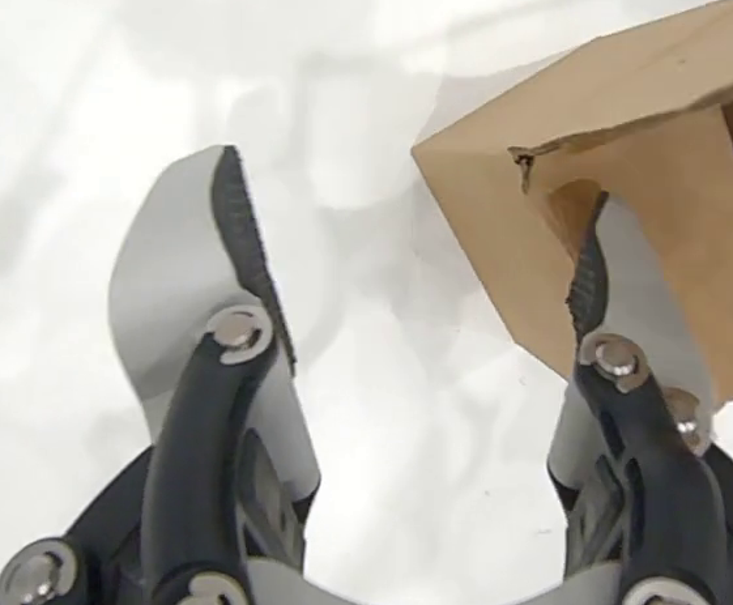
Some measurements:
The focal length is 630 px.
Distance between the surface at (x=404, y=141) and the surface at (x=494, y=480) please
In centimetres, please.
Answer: I'd say 12.6 centimetres.
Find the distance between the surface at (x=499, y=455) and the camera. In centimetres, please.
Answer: Estimated at 23.1 centimetres.
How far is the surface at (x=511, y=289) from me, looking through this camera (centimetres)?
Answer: The depth is 18.0 centimetres.
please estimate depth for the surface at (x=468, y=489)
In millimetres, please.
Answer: About 232 millimetres.
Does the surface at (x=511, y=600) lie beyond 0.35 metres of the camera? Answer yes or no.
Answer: No.
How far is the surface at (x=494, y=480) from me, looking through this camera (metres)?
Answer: Somewhere near 0.233 metres.
